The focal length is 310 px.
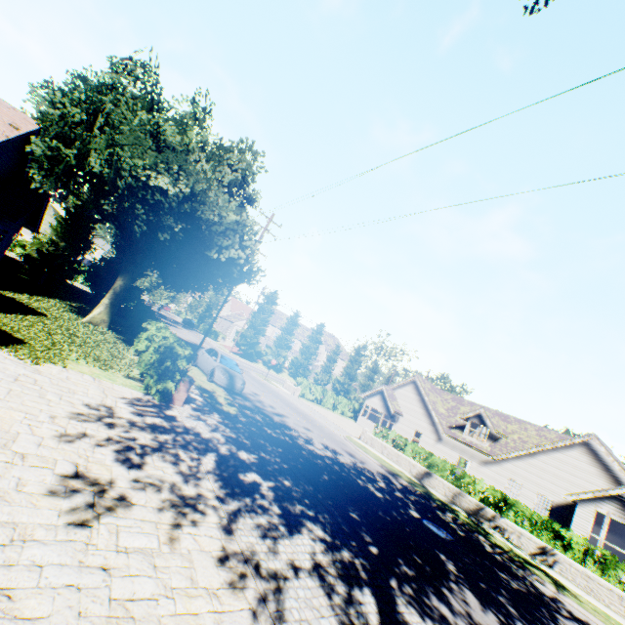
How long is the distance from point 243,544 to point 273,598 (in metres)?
1.02

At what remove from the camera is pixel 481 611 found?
681 centimetres

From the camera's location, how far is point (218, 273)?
17.6 metres

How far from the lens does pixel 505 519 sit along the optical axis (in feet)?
50.3

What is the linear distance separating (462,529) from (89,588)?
1427cm

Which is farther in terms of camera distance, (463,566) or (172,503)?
(463,566)

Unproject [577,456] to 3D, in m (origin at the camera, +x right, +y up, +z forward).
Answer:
(18.61, -10.11, 21.94)

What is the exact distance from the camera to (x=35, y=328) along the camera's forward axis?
10.9 metres

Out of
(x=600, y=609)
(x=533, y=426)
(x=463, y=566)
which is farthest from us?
(x=533, y=426)

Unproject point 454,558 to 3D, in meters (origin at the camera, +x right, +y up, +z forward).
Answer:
(4.19, -7.25, 9.22)

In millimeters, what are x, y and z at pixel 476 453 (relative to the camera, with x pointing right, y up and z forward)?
(13977, -12058, 26703)

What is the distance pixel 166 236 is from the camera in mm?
13562

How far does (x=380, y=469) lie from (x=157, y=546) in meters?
14.9

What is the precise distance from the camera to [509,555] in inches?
478

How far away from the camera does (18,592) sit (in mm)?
2893

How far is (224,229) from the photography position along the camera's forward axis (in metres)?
15.9

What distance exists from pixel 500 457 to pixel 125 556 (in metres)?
28.6

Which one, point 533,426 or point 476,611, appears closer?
point 476,611

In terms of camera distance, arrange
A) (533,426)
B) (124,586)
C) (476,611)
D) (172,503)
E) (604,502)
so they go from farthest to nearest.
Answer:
1. (533,426)
2. (604,502)
3. (476,611)
4. (172,503)
5. (124,586)

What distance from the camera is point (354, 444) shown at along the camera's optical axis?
2000cm

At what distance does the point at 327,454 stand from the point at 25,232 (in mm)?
49219

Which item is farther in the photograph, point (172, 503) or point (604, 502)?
point (604, 502)

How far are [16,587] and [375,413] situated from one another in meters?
34.6
